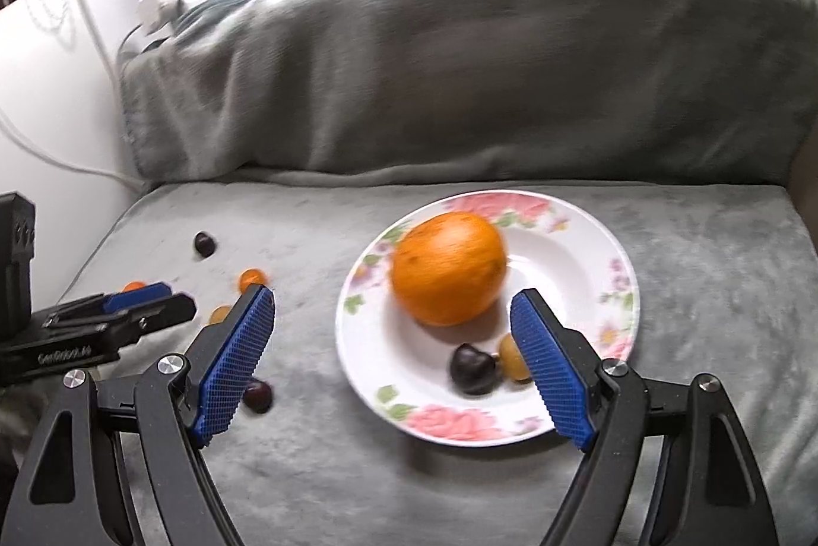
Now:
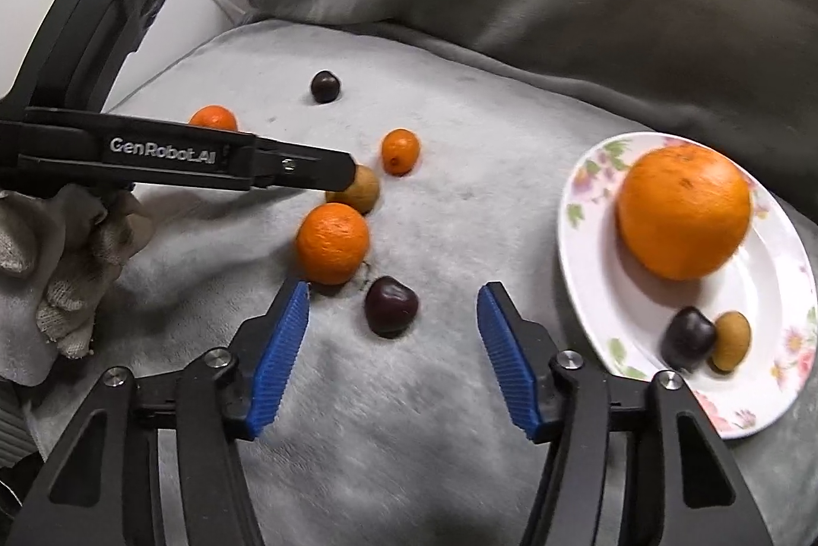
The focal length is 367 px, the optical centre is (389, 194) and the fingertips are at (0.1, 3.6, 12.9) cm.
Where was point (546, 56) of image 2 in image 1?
[360, 158]
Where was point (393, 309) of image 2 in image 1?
[255, 396]
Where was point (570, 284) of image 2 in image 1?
[345, 357]
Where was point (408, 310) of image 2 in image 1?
[265, 394]
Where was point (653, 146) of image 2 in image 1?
[422, 221]
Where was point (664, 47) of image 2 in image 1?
[439, 115]
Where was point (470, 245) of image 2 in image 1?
[303, 341]
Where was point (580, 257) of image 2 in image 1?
[357, 334]
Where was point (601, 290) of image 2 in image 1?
[381, 352]
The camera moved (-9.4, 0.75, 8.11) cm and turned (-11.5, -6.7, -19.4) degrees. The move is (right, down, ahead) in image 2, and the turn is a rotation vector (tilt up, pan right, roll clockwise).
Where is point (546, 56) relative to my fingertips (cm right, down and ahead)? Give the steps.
Match in image 1: (360, 158)
Lens distortion: too large to triangulate
Estimated depth ≈ 26.8 cm
Right of the camera ≈ 13.0 cm
Down from the camera ≈ -11.4 cm
Offset = (right, down, depth) − fingertips = (13.0, -11.4, 26.8) − (0.1, 3.6, 12.9) = (12.9, -15.0, 13.9) cm
If I closed now, would that point be between the fingertips? no
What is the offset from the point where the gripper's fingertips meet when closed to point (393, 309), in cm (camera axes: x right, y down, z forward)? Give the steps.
Match in image 1: (255, 396)
Lens distortion: too large to triangulate
Estimated depth ≈ 14.3 cm
Right of the camera ≈ 0.2 cm
Down from the camera ≈ 4.7 cm
Offset = (right, down, depth) − fingertips = (0.2, 4.7, 14.3) − (0.1, 3.6, 12.9) = (0.1, 1.1, 1.4) cm
If I closed now, would that point be between the fingertips? maybe
